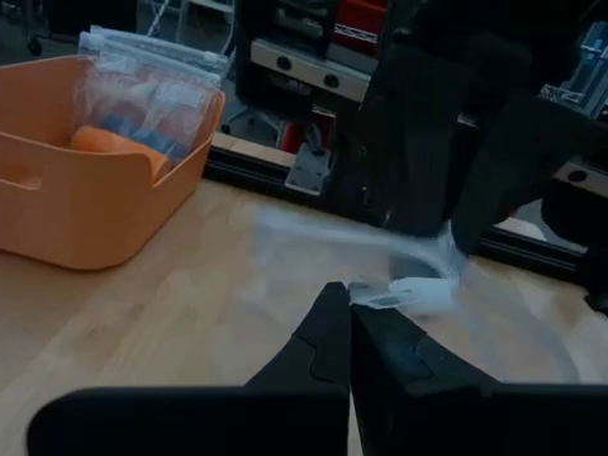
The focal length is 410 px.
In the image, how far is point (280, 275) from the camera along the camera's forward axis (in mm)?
419

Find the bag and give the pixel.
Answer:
(408, 285)

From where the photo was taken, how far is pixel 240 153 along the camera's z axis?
61.4cm

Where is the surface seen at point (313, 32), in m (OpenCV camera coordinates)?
(0.004, -0.076, 0.159)

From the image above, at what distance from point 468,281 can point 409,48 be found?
1.372 feet

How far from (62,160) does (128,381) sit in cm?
15.8

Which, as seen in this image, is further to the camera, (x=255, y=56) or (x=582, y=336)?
(x=582, y=336)

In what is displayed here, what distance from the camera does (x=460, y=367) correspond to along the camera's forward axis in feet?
0.203

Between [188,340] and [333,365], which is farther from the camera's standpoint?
[188,340]

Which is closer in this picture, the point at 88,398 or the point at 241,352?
the point at 88,398

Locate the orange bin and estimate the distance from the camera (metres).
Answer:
(55, 166), 0.284 metres

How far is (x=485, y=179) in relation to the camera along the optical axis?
0.134m

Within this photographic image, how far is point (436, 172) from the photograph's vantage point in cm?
13.1

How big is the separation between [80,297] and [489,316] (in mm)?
406

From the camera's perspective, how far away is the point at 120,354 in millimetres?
294

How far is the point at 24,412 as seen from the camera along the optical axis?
0.243m

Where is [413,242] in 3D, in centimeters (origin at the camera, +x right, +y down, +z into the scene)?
(3.3, 0.4, 12.4)

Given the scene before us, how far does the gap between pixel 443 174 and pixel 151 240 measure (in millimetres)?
350

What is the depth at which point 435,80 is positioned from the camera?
135 mm
